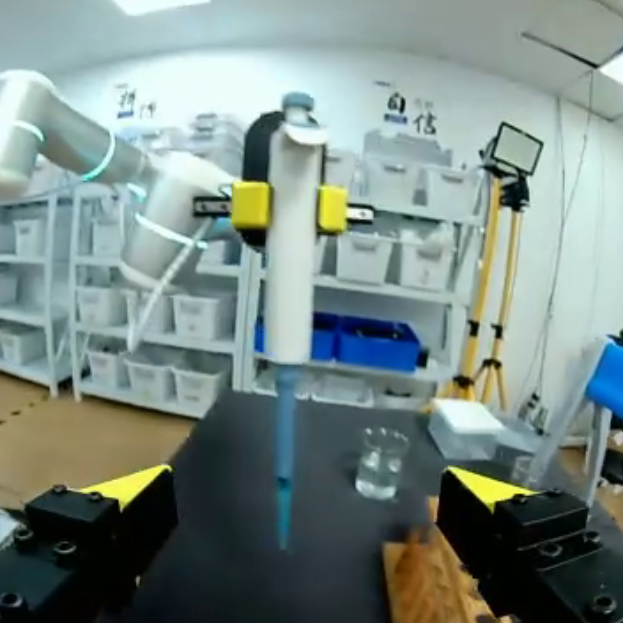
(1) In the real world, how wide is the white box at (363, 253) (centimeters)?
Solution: 25.6cm
